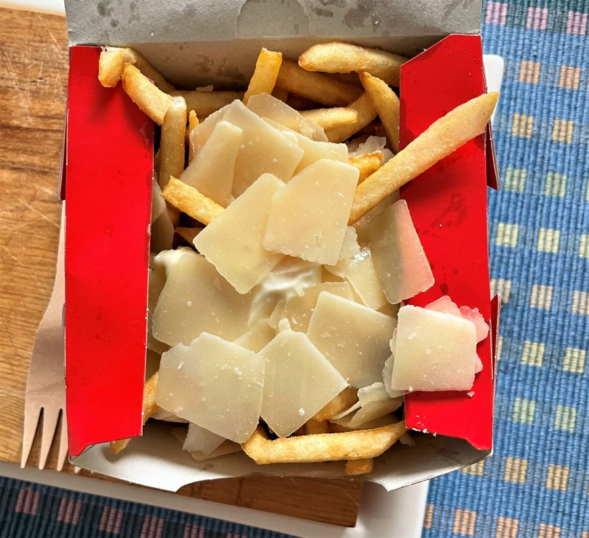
Q1. Out of the fork tine at pixel (29, 430) and the cardboard box flap at pixel (450, 224), which is closer in?
A) the cardboard box flap B) the fork tine
A1. A) the cardboard box flap

Q2. Out of the wooden fork and the french fry at pixel (322, 446), which is closer in?
A) the wooden fork B) the french fry
A2. B) the french fry

Q3. Measure the width of the pile of french fries from the image.
A) 0.104 m B) 0.058 m
A3. A) 0.104 m

Q4. Give me the width of the french fry at pixel (322, 446), please.
A4. 0.008 m

Q5. The fork tine at pixel (29, 430) length?
A5. 0.024 m

Q6. I'd like to know the width of the white cheese shard at pixel (243, 237).
A) 0.008 m B) 0.025 m C) 0.015 m
A6. B) 0.025 m

Q7. Any idea how far the cardboard box flap at pixel (450, 224) is from the wooden fork at pixel (49, 374)?
A) 0.162 m B) 0.350 m
A7. A) 0.162 m

